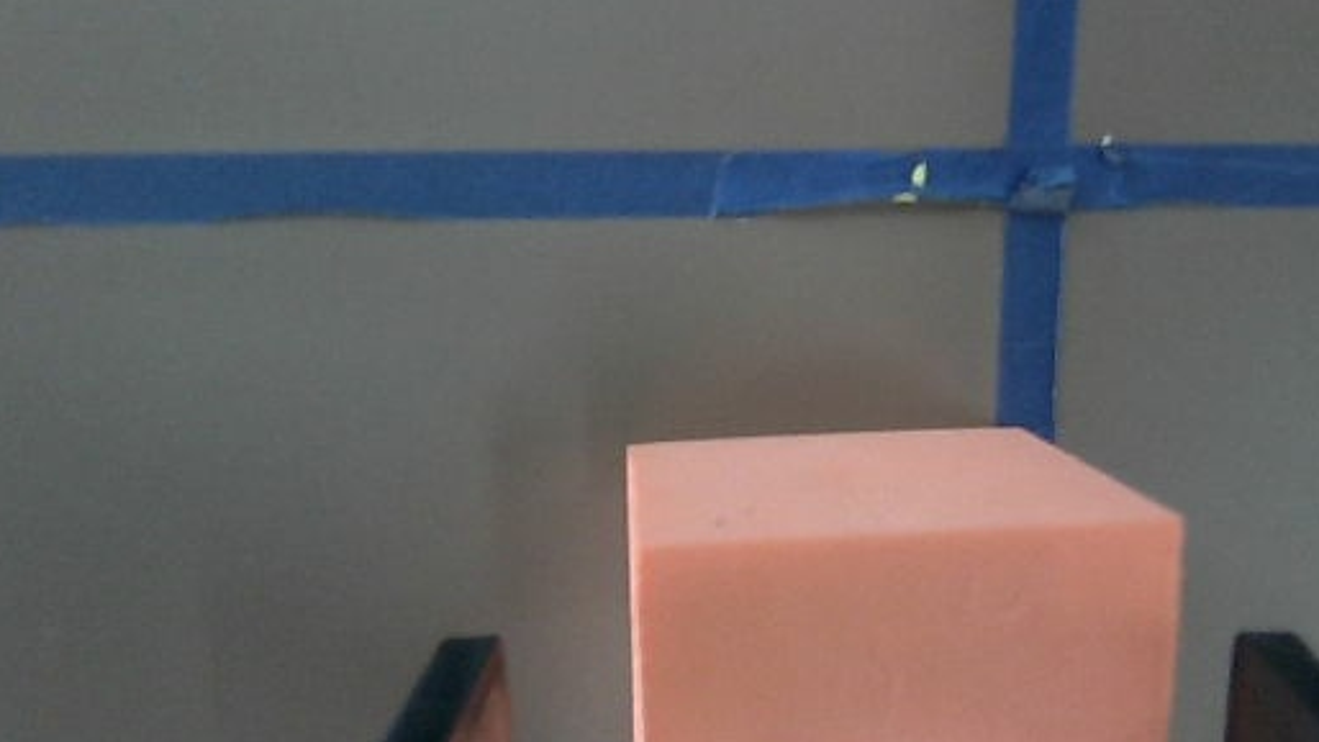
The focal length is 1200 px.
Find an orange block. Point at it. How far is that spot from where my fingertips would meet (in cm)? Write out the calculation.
Where the fingertips would meet: at (864, 667), depth ≈ 15.9 cm
Orange block: at (902, 635), depth ≈ 13.1 cm
Ahead = object depth − fingertip depth = 13.1 − 15.9 = -2.8 cm
Right of the fingertips ≈ 0.2 cm
Down from the fingertips ≈ -1.0 cm
Total distance = √(ahead² + right² + down²) = √((-2.8)² + 0.2² + (-1.0)²) = 3.0 cm
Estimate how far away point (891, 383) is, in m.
0.189
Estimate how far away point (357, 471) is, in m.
0.182
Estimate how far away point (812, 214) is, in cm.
18.4
